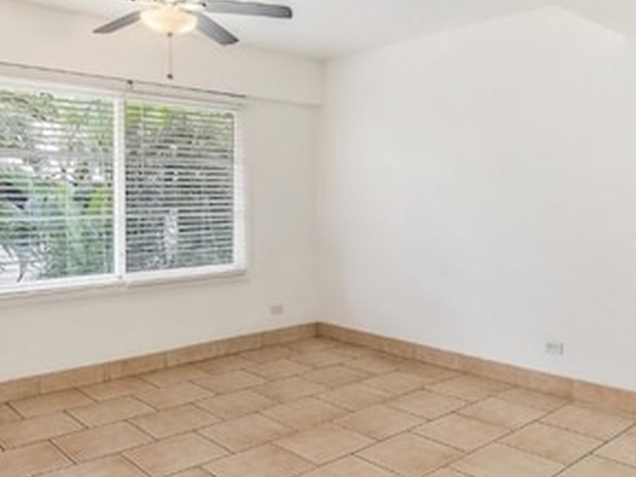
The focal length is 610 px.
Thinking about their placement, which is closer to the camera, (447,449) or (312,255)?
(447,449)

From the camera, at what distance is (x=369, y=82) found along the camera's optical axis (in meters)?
5.17

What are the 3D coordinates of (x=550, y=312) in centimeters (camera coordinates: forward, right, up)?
(403, 157, -49)

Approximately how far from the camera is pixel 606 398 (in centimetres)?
375

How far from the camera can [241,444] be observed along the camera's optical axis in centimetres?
334

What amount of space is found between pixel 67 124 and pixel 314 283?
8.40 ft

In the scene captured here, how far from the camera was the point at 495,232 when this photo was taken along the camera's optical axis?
431cm

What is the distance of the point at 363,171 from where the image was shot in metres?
5.29

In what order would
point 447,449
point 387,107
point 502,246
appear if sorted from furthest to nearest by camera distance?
1. point 387,107
2. point 502,246
3. point 447,449

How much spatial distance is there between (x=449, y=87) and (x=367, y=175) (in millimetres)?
1086

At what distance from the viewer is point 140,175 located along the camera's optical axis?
470 cm

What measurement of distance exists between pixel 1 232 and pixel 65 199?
454 mm

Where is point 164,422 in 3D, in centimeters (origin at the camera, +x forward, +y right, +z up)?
(368, -88, -107)

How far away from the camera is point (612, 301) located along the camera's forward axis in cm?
371

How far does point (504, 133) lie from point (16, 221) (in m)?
3.36

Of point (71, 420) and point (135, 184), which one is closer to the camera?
point (71, 420)

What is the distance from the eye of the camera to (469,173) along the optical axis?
4.46 metres

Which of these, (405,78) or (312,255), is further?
(312,255)

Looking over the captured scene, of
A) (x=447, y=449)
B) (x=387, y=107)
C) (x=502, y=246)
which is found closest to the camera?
(x=447, y=449)

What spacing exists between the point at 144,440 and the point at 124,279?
1493mm

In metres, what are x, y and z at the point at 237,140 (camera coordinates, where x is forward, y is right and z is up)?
(5.26, -0.68, 0.85)

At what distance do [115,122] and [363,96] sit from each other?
2038 millimetres

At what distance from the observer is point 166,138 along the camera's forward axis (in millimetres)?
4838
